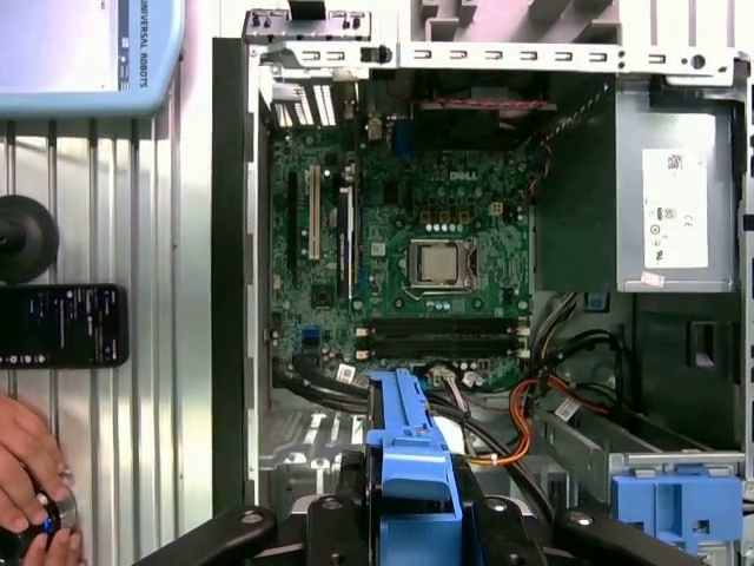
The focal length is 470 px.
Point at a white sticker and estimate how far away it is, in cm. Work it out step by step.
Position in the image: (674, 171)
Opposite edges: (674, 150), (677, 268)
Size in the image = sqrt((677 - 674)**2 + (268 - 150)**2) = 118 px
Actual size ~ 7.8 cm
Depth = focal length * actual size / size in the image = 470 * 7.8 / 118 = 31.1 cm
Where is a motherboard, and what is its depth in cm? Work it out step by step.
Position in the image: (402, 244)
Opposite edges: (274, 255), (528, 257)
Size in the image = sqrt((528 - 274)**2 + (257 - 255)**2) = 254 px
Actual size ~ 24.0 cm
Depth = focal length * actual size / size in the image = 470 * 24.0 / 254 = 44.4 cm
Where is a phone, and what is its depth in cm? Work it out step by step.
Position in the image: (55, 327)
Opposite edges: (64, 284), (64, 368)
Size in the image = 368 - 284 = 84 px
Actual size ~ 7.9 cm
Depth = focal length * actual size / size in the image = 470 * 7.9 / 84 = 44.2 cm
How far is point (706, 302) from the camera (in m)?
0.35
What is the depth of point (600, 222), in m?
0.32
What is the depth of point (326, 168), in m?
0.43
